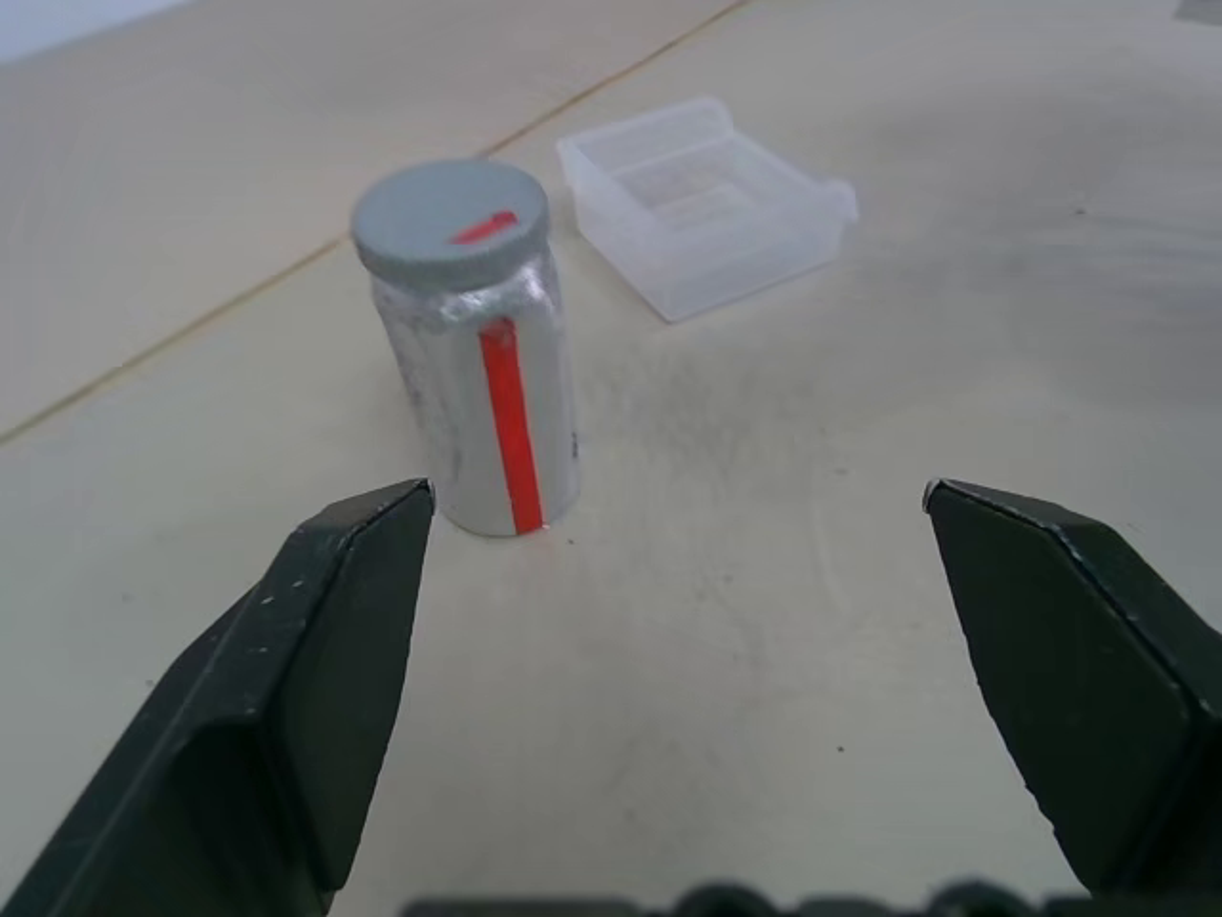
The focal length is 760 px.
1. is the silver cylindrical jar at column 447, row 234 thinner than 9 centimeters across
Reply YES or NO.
YES
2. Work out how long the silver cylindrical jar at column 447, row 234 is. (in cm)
About 11.4 centimeters
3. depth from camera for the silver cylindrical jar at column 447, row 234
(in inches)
About 7.2 inches
